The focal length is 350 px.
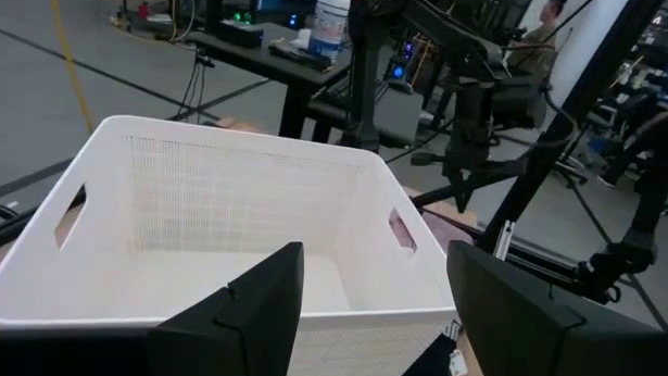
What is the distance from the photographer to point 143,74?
3.492 m

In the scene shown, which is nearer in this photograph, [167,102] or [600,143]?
[167,102]

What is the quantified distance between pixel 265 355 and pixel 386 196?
17.67 inches

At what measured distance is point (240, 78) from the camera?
158.54 inches

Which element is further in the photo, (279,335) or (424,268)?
(424,268)

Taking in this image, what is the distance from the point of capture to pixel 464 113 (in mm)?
542

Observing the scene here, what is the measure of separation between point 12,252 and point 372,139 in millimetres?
617

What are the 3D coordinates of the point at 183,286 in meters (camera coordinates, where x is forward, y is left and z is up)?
(0.508, 0.218, -0.142)

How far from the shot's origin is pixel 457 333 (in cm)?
54.0

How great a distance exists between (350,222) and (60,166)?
7.109 feet

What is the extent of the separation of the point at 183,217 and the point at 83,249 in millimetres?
179

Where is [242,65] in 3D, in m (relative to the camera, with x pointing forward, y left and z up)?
(1.153, 0.297, 0.398)

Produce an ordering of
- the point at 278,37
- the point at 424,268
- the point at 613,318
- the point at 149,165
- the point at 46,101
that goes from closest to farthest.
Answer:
the point at 613,318
the point at 424,268
the point at 149,165
the point at 278,37
the point at 46,101

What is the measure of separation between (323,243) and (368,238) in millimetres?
116

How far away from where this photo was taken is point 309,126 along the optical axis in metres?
1.399

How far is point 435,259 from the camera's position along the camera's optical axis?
39.1 cm

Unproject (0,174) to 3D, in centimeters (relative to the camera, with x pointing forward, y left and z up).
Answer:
(186.4, 175.3, 7.1)

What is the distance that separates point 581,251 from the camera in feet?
9.646

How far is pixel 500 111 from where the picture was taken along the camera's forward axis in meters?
0.513

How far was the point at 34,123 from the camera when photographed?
2.322 m

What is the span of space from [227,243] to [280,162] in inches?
6.55

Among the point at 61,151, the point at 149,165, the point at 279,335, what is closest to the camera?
the point at 279,335

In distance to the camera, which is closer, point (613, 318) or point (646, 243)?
point (613, 318)
